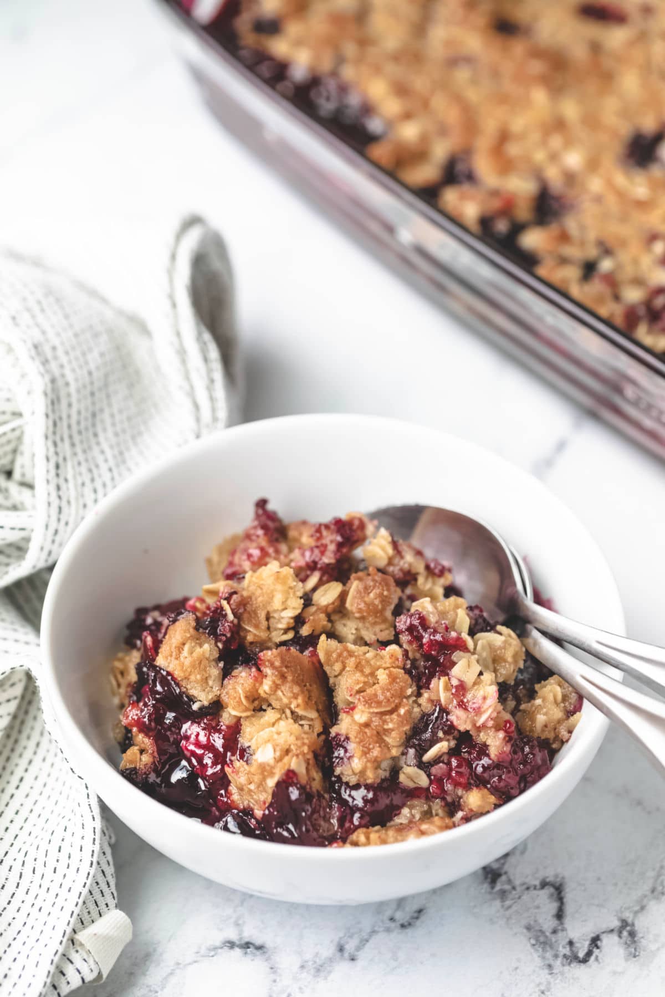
distance camera to the bowl rim at 247,843 - 0.337 meters.
the spot at pixel 351,832 camera depth - 0.358 meters.
the white ceramic bowl at 301,487 distance from viewpoint - 0.441 meters.
the baked crisp in dish at 331,691 distance from viewpoint - 0.383 meters.
3D distance between the baked crisp in dish at 331,691 and the white ceramic bowl at 301,487 - 0.079 meters.
the spot at pixel 411,390 observed depth - 0.529 meters.
farther from viewpoint the spot at pixel 146,775 vs the spot at pixel 366,360 - The spot at pixel 366,360.
